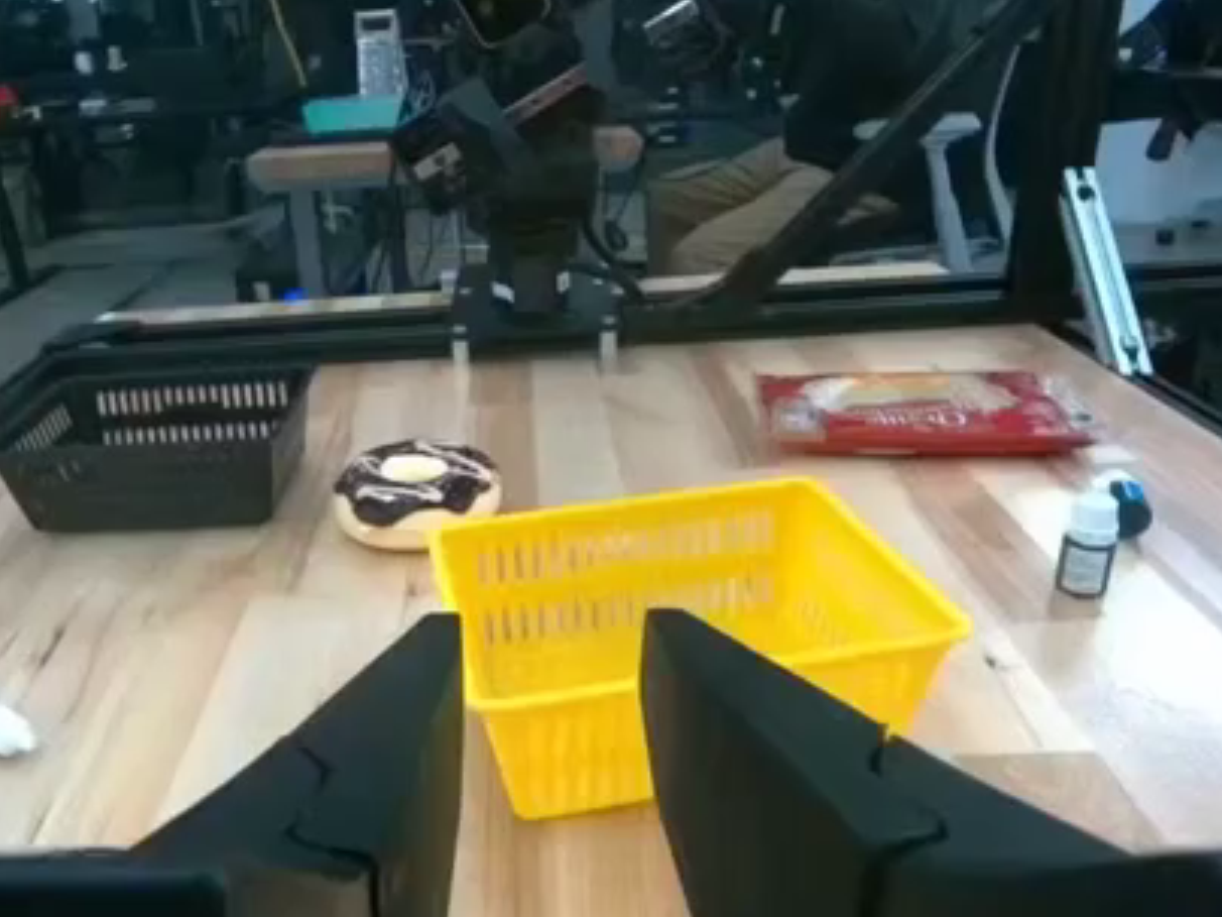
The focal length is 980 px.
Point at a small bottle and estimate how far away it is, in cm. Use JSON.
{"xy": [1087, 555], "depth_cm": 39.3}
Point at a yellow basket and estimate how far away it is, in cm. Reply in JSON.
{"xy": [751, 555], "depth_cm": 39.3}
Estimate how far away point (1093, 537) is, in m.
0.388
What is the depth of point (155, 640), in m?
0.424
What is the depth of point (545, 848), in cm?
30.2
